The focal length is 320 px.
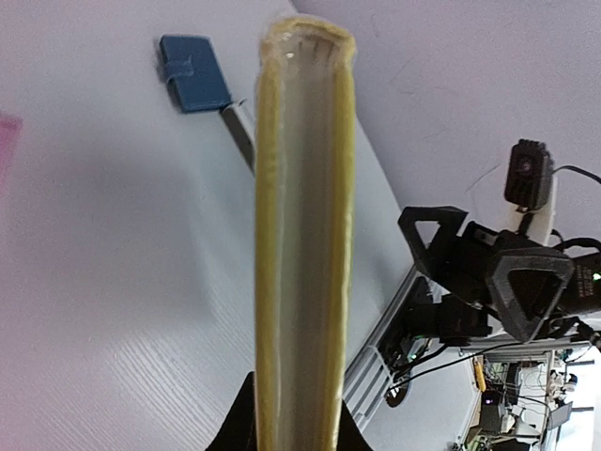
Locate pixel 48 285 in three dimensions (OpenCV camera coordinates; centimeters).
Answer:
(-20.9, 5.6, 21.5)

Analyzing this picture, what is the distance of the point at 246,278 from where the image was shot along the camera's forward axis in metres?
0.353

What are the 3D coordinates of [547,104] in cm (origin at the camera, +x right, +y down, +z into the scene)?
(40.9, -18.5, 37.8)

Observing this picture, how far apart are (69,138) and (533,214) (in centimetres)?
41.9

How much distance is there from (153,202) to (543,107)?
0.573 metres

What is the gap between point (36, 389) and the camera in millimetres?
184

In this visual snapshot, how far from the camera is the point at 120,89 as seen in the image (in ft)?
0.947

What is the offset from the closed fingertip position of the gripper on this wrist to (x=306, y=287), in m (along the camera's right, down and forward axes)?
(0.002, -0.041, -0.043)

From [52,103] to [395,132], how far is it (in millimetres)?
548

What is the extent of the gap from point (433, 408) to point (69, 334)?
68.9 cm

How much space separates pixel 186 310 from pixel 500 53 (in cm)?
57.1

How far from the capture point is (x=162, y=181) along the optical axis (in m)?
0.307

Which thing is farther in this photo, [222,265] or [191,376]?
[222,265]

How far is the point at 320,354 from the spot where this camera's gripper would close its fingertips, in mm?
51

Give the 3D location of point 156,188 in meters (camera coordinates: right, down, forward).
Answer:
(-0.137, -0.031, 0.302)

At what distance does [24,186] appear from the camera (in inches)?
8.39

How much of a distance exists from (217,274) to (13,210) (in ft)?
0.707

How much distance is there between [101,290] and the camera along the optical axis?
0.247 meters

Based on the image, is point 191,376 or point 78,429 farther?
point 191,376

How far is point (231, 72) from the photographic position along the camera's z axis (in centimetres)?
39.6

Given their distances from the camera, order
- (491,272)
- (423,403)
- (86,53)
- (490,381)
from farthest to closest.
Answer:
(490,381), (423,403), (86,53), (491,272)

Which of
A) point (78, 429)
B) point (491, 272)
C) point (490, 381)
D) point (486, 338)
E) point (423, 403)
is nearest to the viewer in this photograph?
point (491, 272)

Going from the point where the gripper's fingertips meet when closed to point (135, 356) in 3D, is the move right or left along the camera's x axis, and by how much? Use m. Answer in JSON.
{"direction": "left", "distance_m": 0.146}

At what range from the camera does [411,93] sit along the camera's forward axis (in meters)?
0.517

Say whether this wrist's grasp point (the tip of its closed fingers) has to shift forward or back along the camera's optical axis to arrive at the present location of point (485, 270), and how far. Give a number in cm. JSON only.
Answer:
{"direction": "forward", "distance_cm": 13.6}

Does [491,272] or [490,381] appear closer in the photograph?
[491,272]

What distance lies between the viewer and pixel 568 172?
0.399 m
